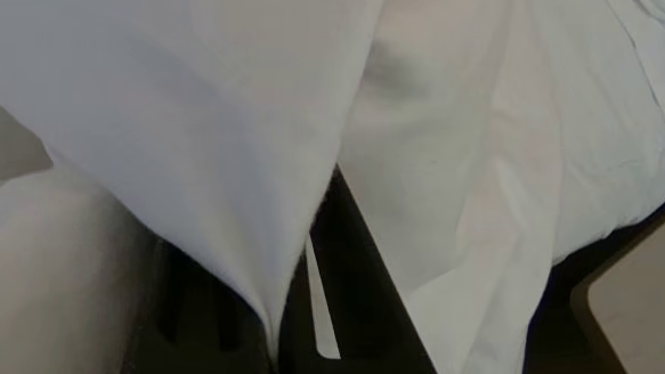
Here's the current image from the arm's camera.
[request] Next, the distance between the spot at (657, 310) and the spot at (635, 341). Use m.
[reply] Roughly 0.047 m in a straight line.
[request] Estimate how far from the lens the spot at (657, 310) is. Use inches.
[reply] About 29.1 in.
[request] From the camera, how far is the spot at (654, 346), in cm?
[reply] I'd estimate 72.2 cm.
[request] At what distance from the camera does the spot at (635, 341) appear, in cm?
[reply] About 71.0 cm from the camera.
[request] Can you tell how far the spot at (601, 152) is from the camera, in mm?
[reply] It's 660 mm away.
